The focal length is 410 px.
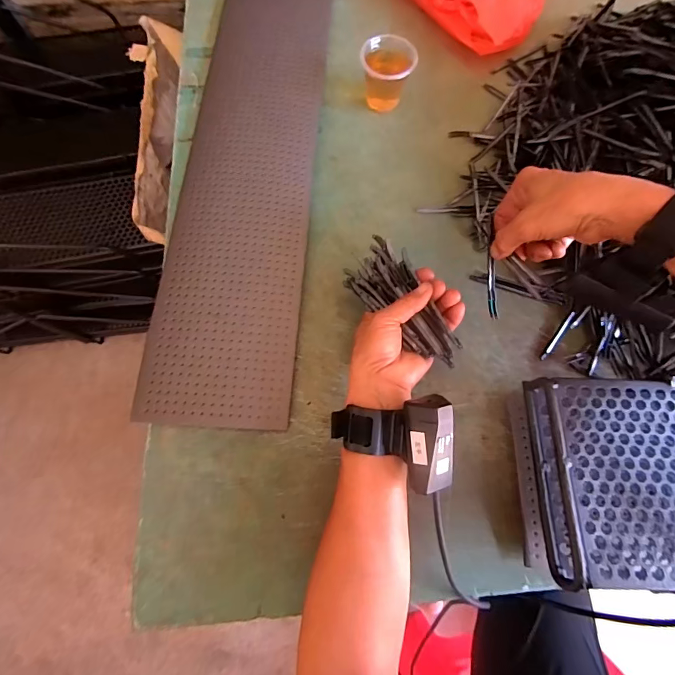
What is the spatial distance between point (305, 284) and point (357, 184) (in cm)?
14.3

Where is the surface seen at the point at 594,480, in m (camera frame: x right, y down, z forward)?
(0.190, 0.104, 0.305)

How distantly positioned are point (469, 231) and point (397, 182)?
0.338ft

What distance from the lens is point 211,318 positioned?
0.404 meters

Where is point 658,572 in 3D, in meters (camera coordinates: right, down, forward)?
(0.218, 0.157, 0.282)

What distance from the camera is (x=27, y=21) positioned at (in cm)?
83.8

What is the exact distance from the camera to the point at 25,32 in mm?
849

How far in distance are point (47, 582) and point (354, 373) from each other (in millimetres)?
893

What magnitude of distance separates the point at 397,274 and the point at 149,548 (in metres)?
0.317

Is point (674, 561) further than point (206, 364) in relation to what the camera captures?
No

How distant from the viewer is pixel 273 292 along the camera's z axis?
1.352 feet

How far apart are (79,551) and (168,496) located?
687 mm

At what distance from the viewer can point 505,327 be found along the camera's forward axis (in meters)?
0.416

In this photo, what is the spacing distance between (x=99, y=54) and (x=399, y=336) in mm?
1139

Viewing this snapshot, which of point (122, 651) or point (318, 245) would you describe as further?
point (122, 651)

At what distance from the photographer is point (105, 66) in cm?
99.9

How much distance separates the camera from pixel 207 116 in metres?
0.472

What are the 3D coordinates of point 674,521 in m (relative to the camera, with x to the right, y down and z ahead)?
(0.243, 0.131, 0.296)

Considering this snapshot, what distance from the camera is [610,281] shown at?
282mm

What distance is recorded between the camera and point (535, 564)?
13.93 inches

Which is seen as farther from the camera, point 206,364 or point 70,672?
point 70,672

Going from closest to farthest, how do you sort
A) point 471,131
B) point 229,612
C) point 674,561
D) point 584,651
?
point 674,561, point 229,612, point 584,651, point 471,131

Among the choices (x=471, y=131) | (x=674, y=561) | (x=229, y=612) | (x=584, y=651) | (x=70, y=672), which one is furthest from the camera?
(x=70, y=672)
